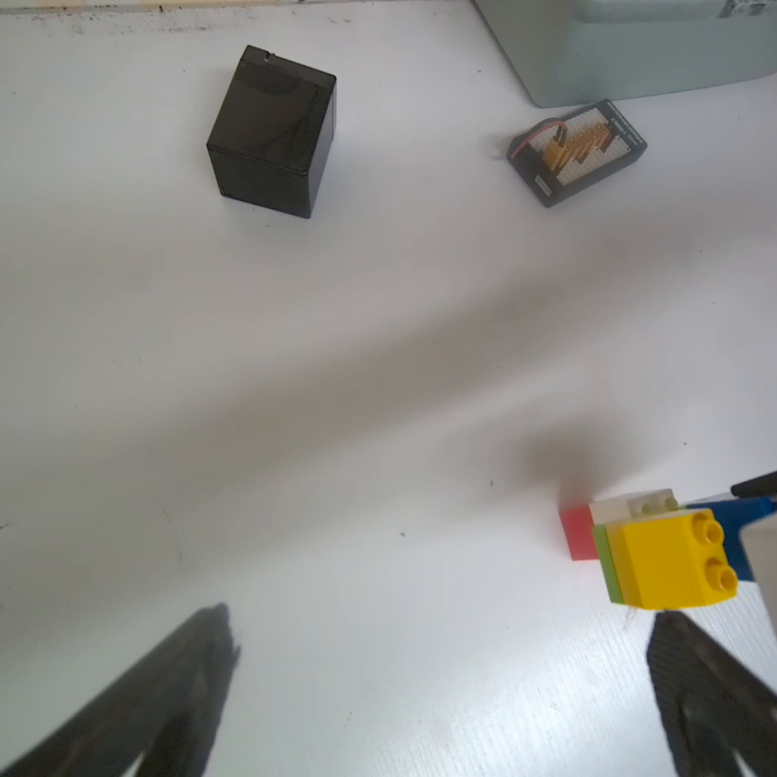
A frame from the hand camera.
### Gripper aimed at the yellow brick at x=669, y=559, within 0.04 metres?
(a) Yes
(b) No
(b) No

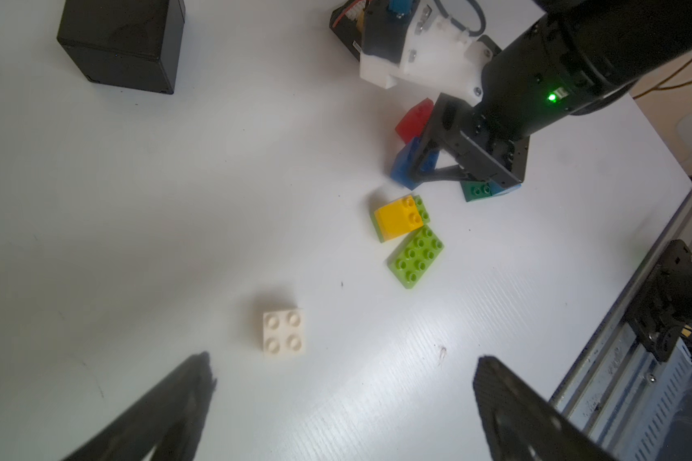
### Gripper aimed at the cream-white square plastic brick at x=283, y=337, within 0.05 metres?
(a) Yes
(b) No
(b) No

